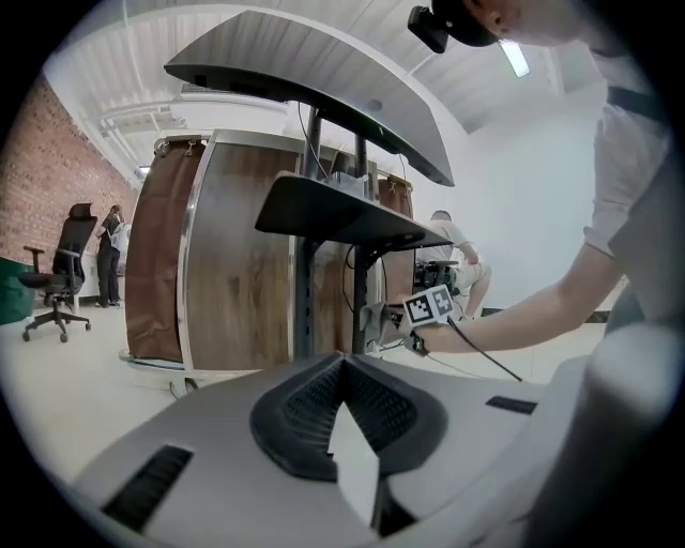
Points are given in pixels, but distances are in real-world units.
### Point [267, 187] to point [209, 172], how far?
Approx. 23 centimetres

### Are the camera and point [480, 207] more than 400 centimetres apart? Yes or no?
No

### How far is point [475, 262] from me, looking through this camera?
Approx. 123 centimetres

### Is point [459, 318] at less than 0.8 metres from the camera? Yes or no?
No

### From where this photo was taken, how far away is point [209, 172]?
Approx. 44 centimetres

